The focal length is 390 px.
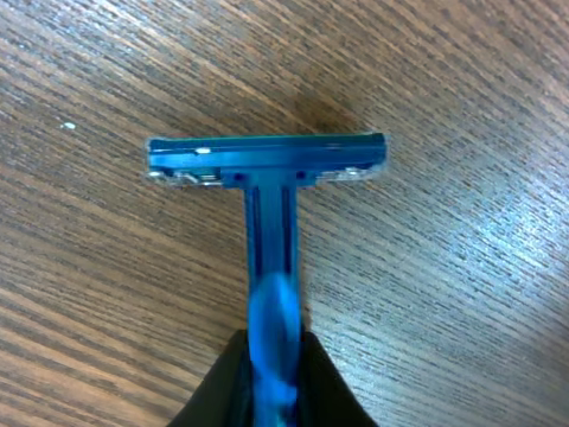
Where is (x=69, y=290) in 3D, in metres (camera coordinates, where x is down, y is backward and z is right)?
(0.017, -0.085, -0.049)

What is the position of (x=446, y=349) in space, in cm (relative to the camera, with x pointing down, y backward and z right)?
(3.7, -10.4, 4.4)

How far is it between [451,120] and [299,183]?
0.115ft

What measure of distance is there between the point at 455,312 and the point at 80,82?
9.9 cm

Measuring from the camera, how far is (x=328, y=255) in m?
0.09

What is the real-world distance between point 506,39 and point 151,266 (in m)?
0.09

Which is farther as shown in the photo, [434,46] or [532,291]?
[532,291]

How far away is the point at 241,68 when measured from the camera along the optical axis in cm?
7.0

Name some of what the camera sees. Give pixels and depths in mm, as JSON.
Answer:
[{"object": "blue razor", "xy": [269, 220], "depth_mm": 69}]

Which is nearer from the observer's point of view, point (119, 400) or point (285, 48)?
point (285, 48)

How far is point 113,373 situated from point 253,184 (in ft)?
0.22

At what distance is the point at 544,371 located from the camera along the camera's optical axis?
11.2 cm

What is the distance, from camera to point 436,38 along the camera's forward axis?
0.07 m

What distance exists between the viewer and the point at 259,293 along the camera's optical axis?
2.82 inches

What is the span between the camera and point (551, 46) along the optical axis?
0.07 meters

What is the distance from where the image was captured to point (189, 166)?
0.07 meters

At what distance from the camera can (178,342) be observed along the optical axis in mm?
94

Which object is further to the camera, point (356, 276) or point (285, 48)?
point (356, 276)
